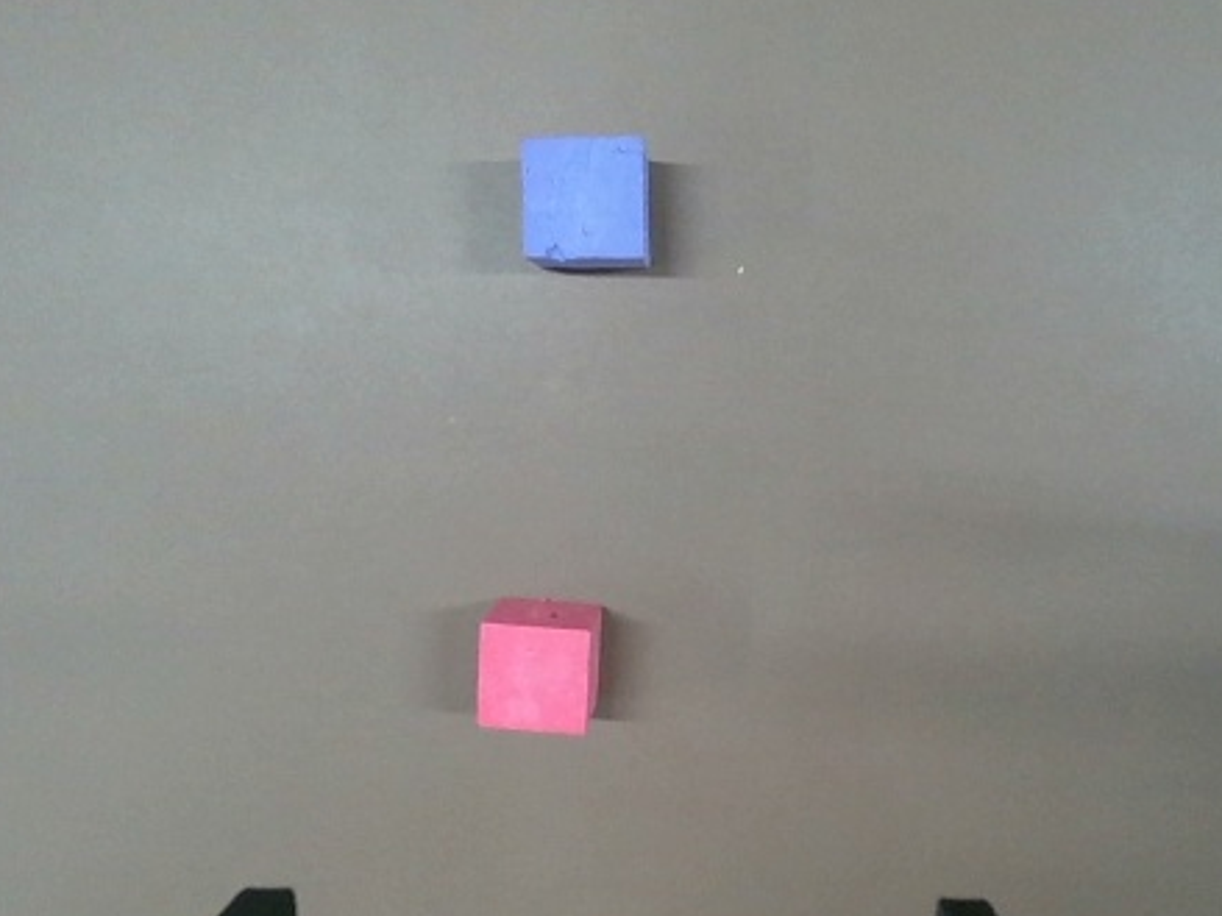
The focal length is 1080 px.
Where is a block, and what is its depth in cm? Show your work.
Location: (585, 185)
Edge pixels: (585, 137), (585, 268)
Apparent size = 268 - 137 = 131 px
Actual size ≈ 6.3 cm
Depth = focal length × actual size / apparent size = 1080 × 6.3 / 131 = 51.9 cm
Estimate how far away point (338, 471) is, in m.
0.62
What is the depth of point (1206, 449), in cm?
61.3
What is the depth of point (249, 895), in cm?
15.1
